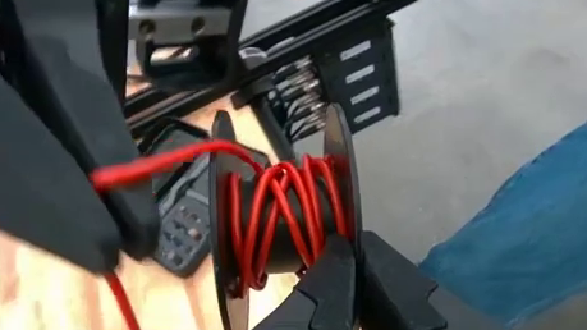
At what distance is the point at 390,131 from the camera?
1.442 m

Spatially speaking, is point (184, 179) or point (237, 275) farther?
point (184, 179)

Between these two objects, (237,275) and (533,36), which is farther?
(533,36)

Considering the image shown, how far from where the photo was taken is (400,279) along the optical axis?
7.6 cm

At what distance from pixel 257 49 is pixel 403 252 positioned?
784mm

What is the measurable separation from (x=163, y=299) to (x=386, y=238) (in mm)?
875

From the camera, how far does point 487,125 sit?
4.388 ft

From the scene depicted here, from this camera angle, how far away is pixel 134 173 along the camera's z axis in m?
0.087

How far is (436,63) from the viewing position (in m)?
1.588

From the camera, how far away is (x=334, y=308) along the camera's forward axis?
0.064 meters

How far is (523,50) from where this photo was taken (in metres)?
1.506

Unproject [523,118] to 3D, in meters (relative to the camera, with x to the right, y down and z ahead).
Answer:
(0.755, -0.153, 1.315)

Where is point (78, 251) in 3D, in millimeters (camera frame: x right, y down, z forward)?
(-41, 16, 80)

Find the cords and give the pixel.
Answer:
[278,209]

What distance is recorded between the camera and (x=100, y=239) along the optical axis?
0.254 feet

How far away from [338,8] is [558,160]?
0.372 meters

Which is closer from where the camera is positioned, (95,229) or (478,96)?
(95,229)

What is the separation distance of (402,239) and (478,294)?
2.155 ft
